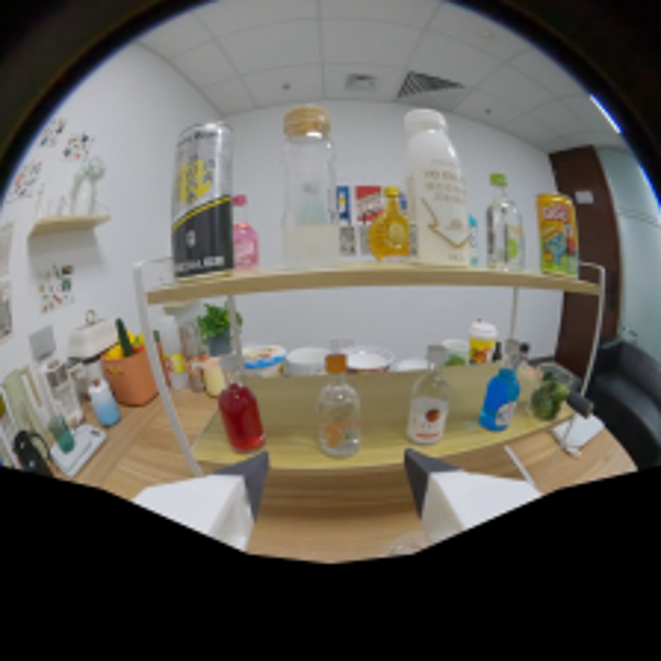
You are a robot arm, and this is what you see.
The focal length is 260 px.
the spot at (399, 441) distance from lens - 24 centimetres
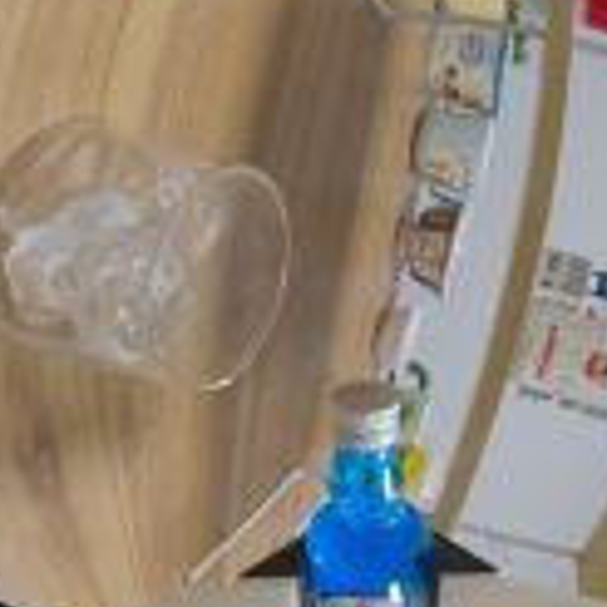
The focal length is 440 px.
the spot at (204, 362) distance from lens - 13 centimetres
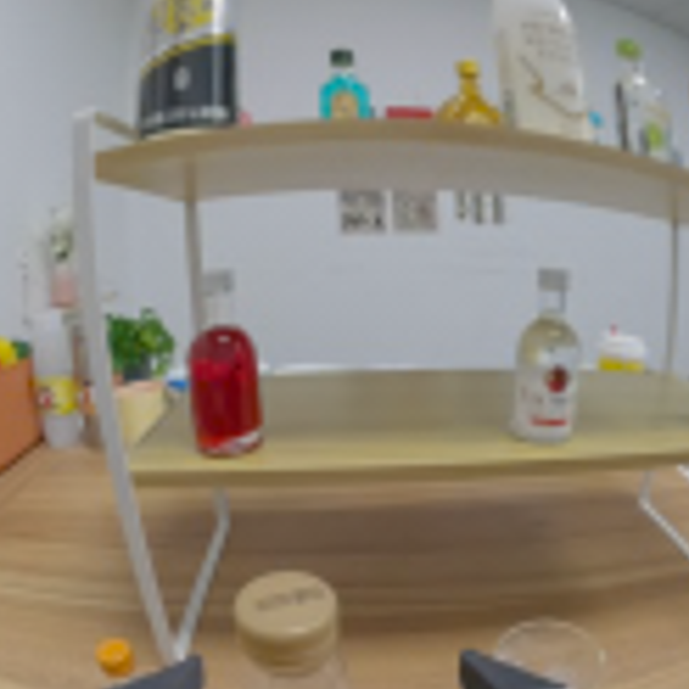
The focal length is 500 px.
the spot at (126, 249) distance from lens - 198 centimetres
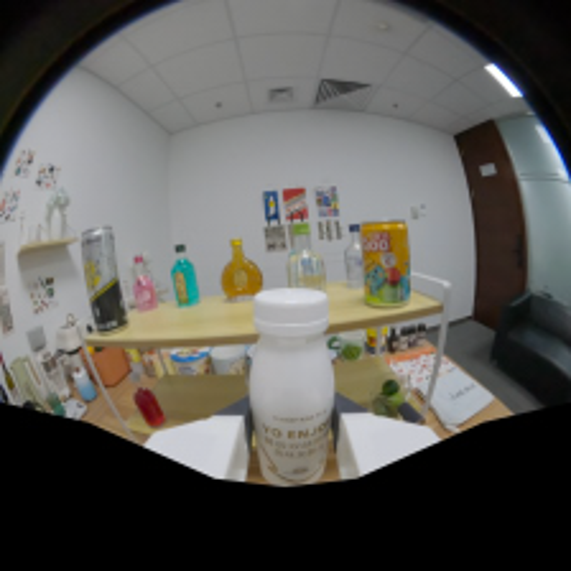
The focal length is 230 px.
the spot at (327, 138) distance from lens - 183 centimetres
